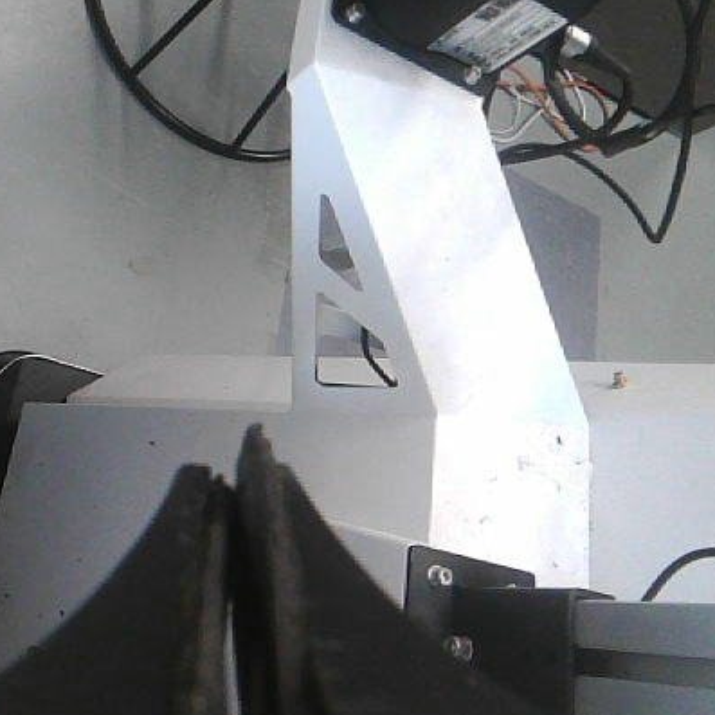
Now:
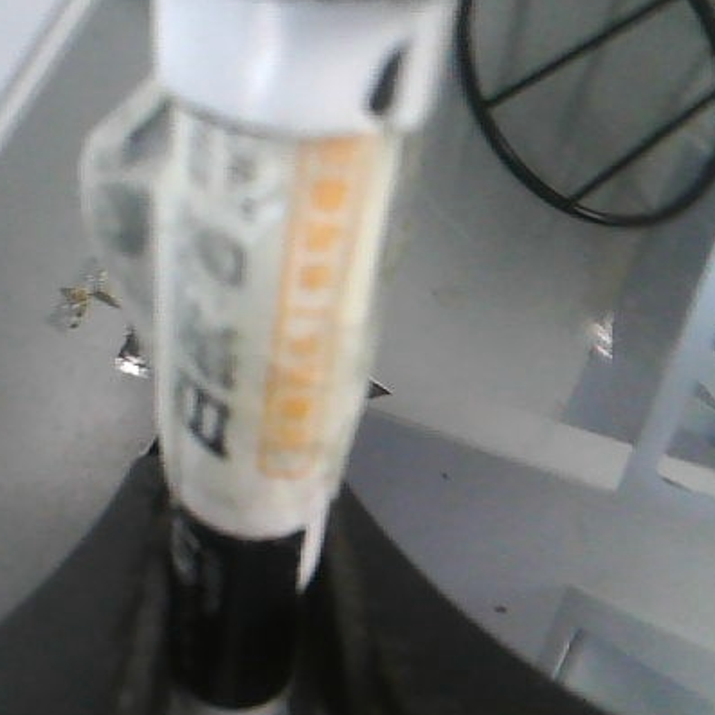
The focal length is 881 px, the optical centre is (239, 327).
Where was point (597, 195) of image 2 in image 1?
[255, 136]
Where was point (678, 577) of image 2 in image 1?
[356, 472]
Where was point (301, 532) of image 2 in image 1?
moved
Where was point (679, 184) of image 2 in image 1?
hidden
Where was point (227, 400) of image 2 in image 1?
moved
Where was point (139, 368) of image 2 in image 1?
out of view
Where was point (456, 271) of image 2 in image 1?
[145, 239]
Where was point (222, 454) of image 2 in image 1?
moved
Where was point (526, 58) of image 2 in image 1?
[155, 19]
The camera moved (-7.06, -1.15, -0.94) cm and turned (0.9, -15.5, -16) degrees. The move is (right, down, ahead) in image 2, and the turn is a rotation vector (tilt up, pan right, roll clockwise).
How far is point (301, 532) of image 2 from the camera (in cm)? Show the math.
In image 1: it moved, so can't triangulate
Estimated depth ≈ 8.8 cm
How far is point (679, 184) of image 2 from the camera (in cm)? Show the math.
In image 1: hidden, so can't triangulate
Estimated depth ≈ 143.1 cm
